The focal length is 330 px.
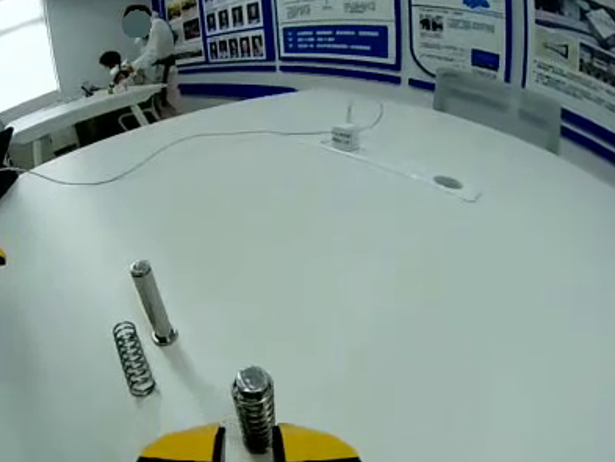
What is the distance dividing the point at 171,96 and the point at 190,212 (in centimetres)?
250.5

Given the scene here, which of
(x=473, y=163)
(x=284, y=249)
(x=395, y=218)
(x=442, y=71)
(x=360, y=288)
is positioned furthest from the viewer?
(x=442, y=71)

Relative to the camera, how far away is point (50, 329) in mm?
181

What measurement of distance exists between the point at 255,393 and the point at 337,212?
0.815 feet

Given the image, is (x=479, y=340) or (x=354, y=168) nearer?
(x=479, y=340)

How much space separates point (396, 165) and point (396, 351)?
331mm

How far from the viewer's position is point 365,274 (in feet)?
0.825

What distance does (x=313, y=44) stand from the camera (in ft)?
7.973

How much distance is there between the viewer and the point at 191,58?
361.2cm

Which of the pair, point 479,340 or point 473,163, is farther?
point 473,163

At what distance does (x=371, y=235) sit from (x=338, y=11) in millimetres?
2488

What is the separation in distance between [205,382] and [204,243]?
144mm

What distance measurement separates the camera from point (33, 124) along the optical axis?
4.663ft

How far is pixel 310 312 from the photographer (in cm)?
21.6

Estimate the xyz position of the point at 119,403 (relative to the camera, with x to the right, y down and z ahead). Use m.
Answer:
(-0.103, 0.095, 0.144)

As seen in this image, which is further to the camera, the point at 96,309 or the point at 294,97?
the point at 294,97

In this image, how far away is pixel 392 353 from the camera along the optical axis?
18.8 cm

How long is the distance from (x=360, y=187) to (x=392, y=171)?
0.080 m

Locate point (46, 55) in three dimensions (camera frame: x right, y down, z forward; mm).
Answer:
(-3184, -2470, 2830)

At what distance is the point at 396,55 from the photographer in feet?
6.636

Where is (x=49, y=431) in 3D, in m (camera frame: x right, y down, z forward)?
(-0.142, 0.111, 0.116)

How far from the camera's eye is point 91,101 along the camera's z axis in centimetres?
181.8

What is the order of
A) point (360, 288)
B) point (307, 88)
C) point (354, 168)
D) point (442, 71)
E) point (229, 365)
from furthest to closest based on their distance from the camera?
point (307, 88) > point (442, 71) > point (354, 168) > point (360, 288) > point (229, 365)
